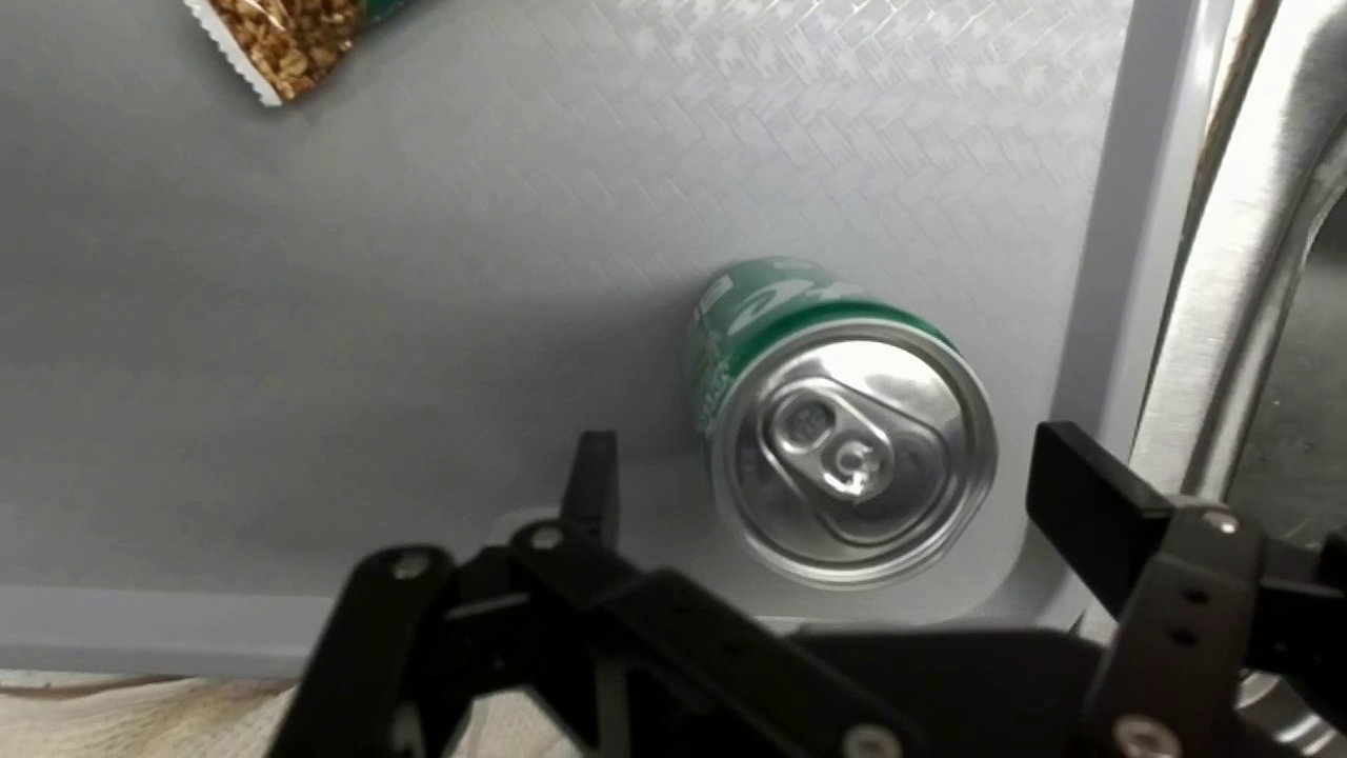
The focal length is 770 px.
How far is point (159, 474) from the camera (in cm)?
24.4
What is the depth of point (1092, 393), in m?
0.245
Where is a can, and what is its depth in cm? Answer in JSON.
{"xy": [839, 396], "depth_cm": 14.1}
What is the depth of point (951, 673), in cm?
8.7
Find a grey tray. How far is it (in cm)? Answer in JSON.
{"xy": [348, 291], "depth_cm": 23.3}
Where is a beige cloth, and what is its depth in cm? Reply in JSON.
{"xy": [142, 717], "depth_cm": 26.6}
